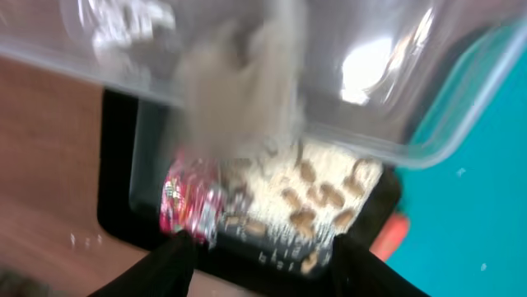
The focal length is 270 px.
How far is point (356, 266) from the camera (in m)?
0.072
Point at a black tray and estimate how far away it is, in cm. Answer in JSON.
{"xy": [136, 156], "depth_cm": 29.9}
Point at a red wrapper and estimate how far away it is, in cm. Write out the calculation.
Pixel: (193, 199)
Endpoints: (163, 189), (223, 204)
Apparent size = sqrt((223 - 163)**2 + (204 - 189)**2) = 62 px
Real size ~ 6.8 cm
Distance from the camera = focal length * real size / apparent size = 270 * 6.8 / 62 = 29.6 cm
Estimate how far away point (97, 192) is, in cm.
31.0
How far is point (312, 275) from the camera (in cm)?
30.9
